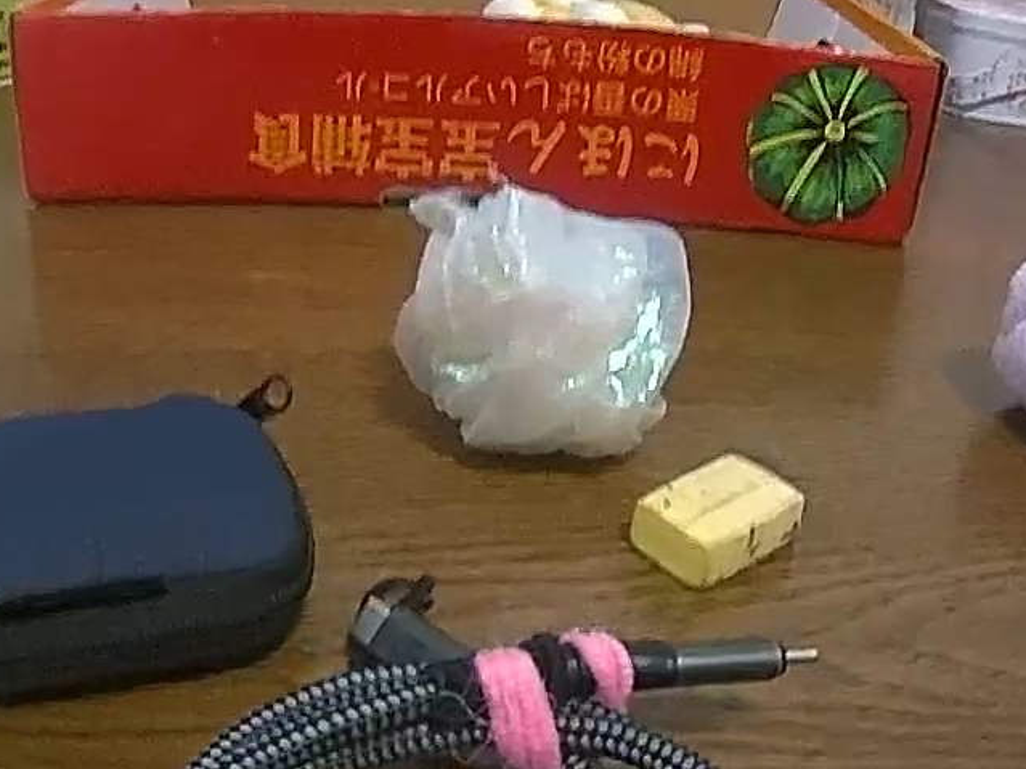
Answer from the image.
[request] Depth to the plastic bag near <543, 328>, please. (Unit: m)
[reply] Its depth is about 0.237 metres.
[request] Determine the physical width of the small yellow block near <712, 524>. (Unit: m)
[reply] 0.023 metres wide.
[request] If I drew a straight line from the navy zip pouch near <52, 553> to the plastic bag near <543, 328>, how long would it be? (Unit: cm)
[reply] My estimate is 10.6 centimetres.
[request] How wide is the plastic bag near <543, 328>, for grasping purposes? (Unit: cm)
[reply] Roughly 5.9 centimetres.
